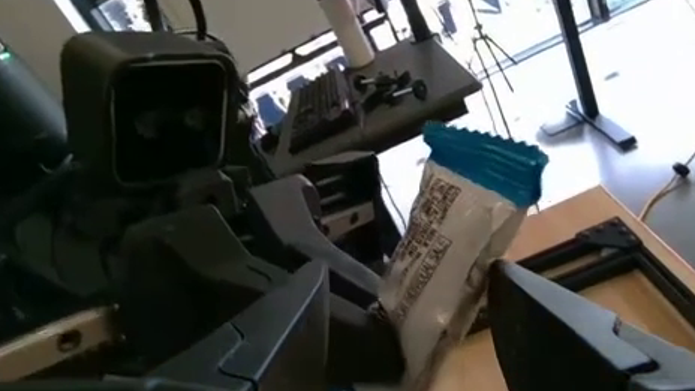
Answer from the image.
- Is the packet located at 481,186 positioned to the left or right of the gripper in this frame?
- right
